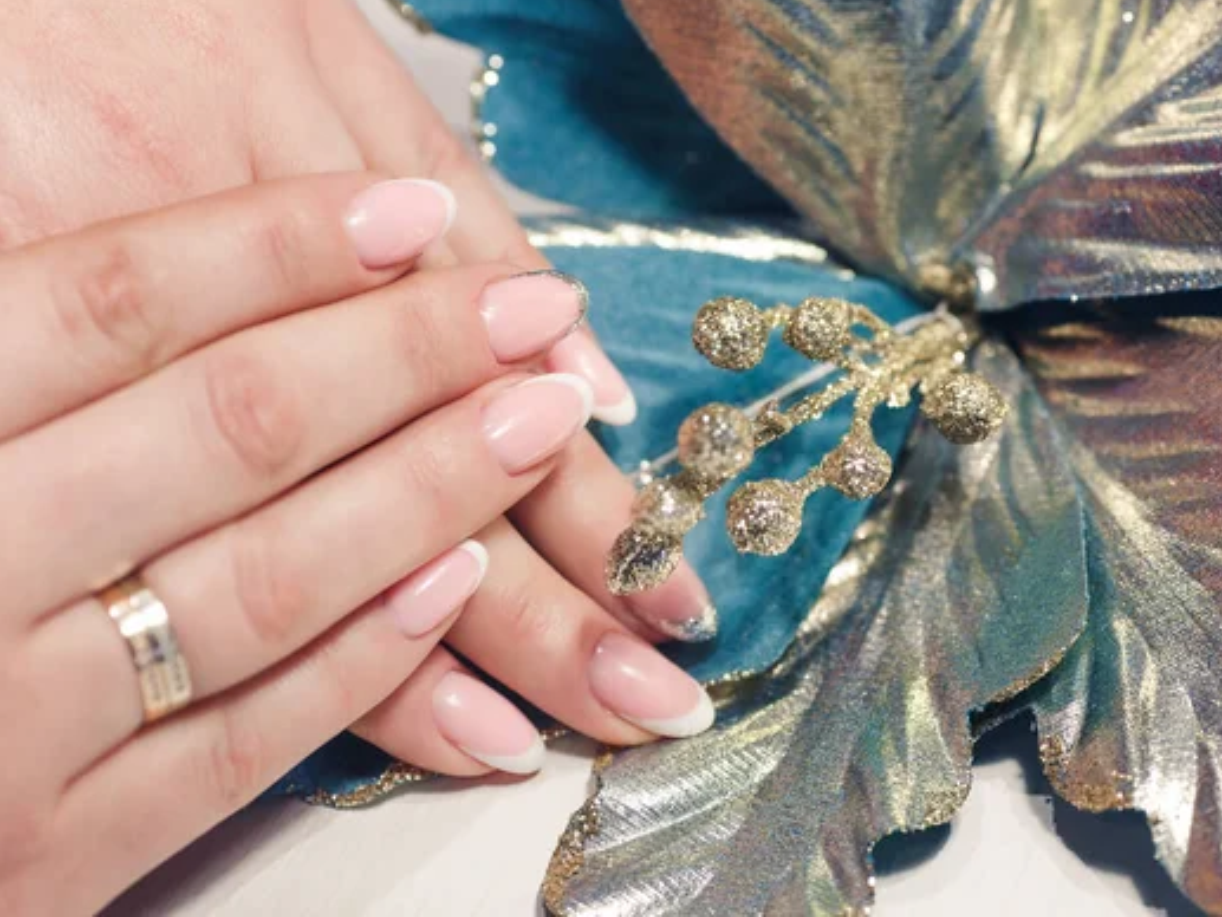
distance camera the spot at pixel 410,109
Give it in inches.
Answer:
12.7 in
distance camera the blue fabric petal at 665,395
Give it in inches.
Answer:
12.8 in
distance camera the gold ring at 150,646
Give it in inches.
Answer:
10.0 in
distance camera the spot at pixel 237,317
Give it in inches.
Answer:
10.5 in
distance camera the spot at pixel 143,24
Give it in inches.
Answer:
11.5 in
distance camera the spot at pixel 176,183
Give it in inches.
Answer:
11.3 in
